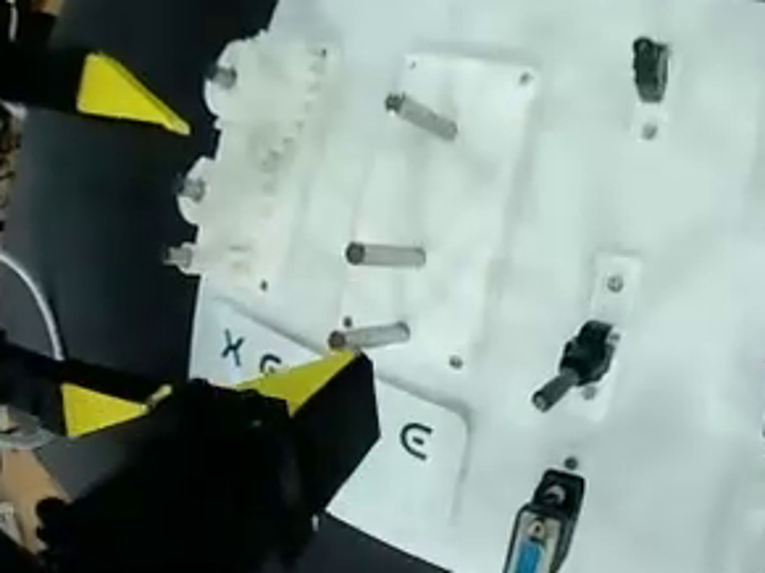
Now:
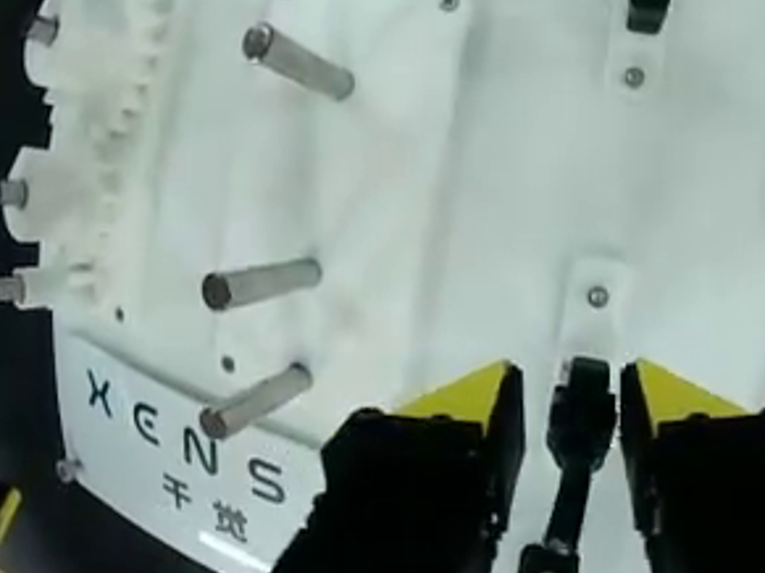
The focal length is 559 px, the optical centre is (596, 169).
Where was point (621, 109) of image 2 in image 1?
[640, 153]
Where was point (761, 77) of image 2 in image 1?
[743, 131]
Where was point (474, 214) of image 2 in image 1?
[535, 223]
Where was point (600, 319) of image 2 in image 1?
[617, 299]
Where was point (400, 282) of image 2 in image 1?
[480, 267]
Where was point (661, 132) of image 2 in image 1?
[666, 170]
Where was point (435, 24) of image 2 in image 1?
[514, 93]
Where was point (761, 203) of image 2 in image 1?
[738, 224]
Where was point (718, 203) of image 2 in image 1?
[706, 222]
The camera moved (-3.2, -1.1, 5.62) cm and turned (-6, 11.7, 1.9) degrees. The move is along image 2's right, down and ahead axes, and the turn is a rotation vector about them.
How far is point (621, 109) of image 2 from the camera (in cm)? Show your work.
In image 1: (640, 153)
Lens distortion: small
With the camera's turn undone = (640, 153) rotated by (6, -11.7, -1.9) degrees = (524, 94)
Shift in x = 524 - 621 = -97 px
Pixels from centre = 524 - 596 = -72 px
Depth = (focal length * move right - pixels from centre * move ahead) / shift = (559 * (-3.2) - (-72) * 5.62) / (-97) = (-1788.8 - (-404.64)) / (-97) = -1384.16 / (-97) = 14.3 cm
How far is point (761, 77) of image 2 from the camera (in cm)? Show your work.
In image 1: (743, 131)
Lens distortion: small
With the camera's turn undone = (743, 131) rotated by (6, -11.7, -1.9) degrees = (624, 71)
Shift in x = 624 - 761 = -137 px
Pixels from centre = 624 - 596 = 28 px
Depth = (focal length * move right - pixels from centre * move ahead) / shift = (559 * (-3.2) - 28 * 5.62) / (-137) = (-1788.8 - 157.36) / (-137) = -1946.16 / (-137) = 14.2 cm
